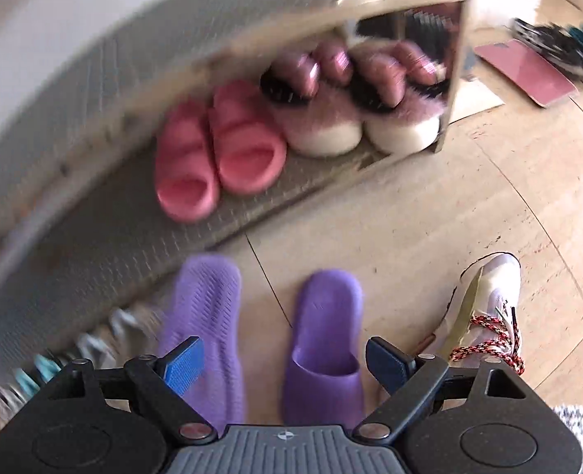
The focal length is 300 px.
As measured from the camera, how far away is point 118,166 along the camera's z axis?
21.57 inches

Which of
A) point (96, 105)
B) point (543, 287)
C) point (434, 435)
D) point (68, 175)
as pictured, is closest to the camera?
point (434, 435)

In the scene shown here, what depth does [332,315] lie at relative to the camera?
38.2 cm

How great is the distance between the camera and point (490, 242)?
1.336ft

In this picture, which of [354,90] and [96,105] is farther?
[354,90]

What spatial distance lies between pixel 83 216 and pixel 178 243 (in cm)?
27.4

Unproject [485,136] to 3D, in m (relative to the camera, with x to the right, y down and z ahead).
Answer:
(0.378, -0.206, 0.486)

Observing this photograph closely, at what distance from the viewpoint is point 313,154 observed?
44.5 centimetres

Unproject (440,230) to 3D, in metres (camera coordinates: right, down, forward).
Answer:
(0.230, -0.014, 0.432)

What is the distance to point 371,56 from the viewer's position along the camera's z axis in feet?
1.16

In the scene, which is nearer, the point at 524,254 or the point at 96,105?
the point at 96,105

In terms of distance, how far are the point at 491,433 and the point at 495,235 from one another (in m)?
0.47

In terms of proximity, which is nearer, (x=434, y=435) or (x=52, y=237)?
(x=434, y=435)

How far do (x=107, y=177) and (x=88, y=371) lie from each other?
0.60m

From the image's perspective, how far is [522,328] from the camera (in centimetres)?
34.0

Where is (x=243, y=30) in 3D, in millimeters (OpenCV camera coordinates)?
(-40, -177, 213)

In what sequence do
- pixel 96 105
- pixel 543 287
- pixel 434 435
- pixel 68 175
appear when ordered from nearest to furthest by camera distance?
pixel 434 435 < pixel 96 105 < pixel 543 287 < pixel 68 175

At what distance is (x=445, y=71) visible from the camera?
34.2 centimetres

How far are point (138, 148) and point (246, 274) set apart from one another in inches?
13.86

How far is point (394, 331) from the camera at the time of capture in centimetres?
38.5

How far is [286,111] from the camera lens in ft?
1.33

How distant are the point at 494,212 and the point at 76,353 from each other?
77.4 centimetres

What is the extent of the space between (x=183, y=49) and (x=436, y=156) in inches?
17.30
